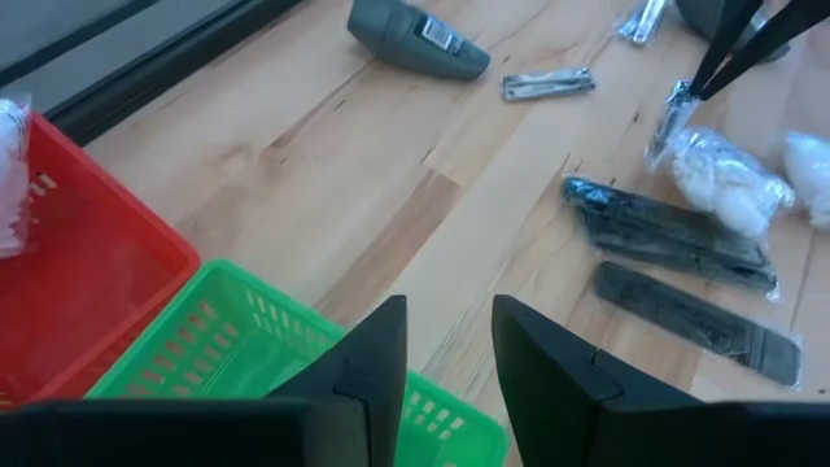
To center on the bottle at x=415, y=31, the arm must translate left.
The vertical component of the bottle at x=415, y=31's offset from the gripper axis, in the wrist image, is 93mm up.
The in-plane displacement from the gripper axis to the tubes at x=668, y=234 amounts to 157mm right and 38mm down.
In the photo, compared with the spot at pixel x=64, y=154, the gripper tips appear lower.
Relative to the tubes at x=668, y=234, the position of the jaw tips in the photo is lower.
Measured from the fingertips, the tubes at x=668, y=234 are 233mm away.
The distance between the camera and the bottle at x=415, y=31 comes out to 315mm.
